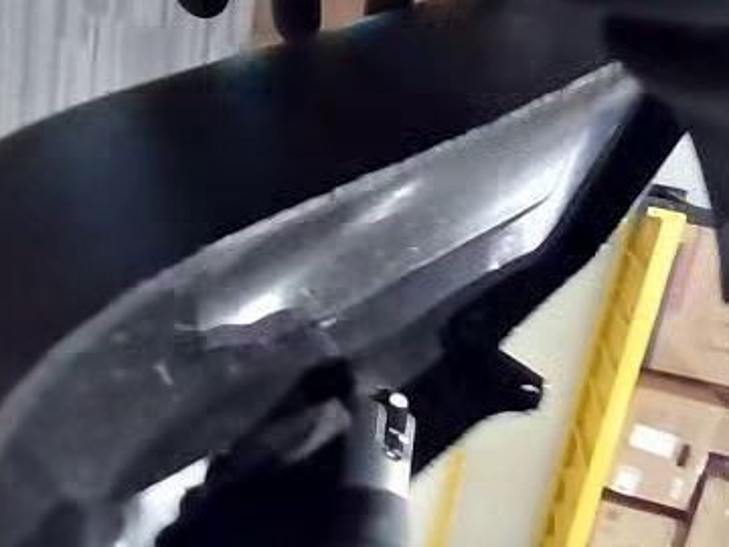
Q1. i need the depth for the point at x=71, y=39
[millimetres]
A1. 1085 mm

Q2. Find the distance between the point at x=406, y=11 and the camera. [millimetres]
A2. 148 mm

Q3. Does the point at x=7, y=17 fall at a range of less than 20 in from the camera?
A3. No

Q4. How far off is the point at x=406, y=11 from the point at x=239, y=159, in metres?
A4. 0.068 m

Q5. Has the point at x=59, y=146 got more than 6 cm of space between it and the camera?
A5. Yes

